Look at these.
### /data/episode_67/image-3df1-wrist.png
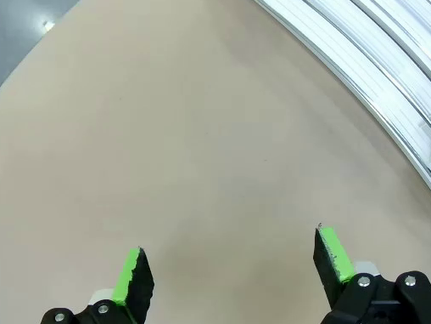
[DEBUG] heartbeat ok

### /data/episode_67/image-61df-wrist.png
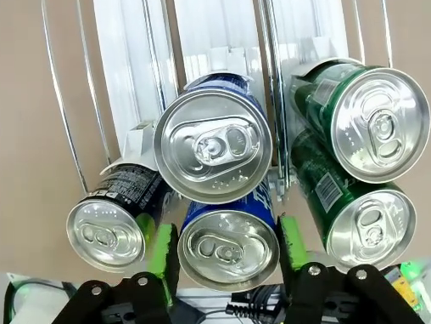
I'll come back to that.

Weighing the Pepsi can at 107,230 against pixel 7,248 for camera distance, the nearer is the Pepsi can at 107,230.
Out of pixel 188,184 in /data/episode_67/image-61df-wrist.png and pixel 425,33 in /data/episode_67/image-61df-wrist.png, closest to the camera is pixel 188,184 in /data/episode_67/image-61df-wrist.png.
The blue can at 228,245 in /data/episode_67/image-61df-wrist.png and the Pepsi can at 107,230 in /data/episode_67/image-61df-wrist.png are 0.075 m apart.
